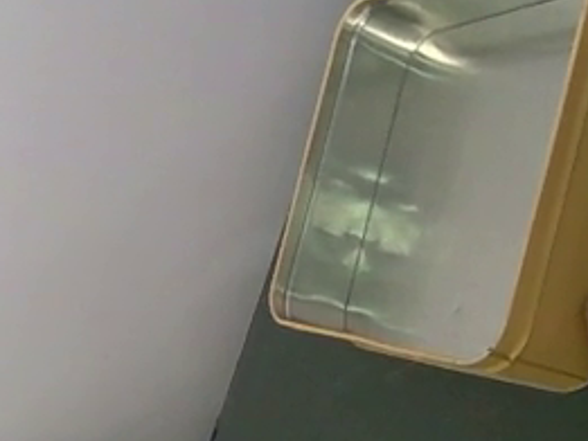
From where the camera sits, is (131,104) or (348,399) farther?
(131,104)

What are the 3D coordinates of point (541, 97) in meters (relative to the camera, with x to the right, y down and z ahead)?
(0.118, -0.057, 0.453)

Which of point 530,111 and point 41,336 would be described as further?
point 41,336

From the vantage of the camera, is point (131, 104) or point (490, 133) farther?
point (131, 104)

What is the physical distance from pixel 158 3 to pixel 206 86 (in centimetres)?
6.6

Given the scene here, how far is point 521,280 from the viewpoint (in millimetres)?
341

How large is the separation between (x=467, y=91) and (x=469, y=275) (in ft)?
0.373

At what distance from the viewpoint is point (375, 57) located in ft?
1.714

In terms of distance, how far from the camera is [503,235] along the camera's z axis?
43.8 cm

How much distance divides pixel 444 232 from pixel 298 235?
8.0cm

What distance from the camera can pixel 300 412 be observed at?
538 mm

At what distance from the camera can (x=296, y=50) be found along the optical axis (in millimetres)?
686

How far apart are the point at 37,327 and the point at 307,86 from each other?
27.2 centimetres

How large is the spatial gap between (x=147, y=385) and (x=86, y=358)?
0.181 ft

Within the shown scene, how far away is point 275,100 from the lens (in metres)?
0.684

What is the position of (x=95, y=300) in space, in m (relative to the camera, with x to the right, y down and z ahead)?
(-0.147, 0.059, 0.641)

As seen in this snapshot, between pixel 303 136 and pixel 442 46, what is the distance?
196mm

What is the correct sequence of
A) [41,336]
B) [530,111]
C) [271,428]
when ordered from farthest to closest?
[41,336] → [271,428] → [530,111]

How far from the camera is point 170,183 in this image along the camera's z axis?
0.655 metres

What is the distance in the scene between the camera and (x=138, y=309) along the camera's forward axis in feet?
2.157

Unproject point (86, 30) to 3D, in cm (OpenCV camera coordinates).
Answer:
(-14.1, -12.8, 61.0)

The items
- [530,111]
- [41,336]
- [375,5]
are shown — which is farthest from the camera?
[41,336]

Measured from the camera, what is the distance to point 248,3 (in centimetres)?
66.3
